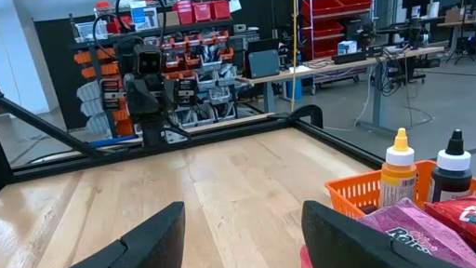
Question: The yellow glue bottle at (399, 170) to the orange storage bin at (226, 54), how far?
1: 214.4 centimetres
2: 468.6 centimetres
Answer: 1: 214.4 centimetres

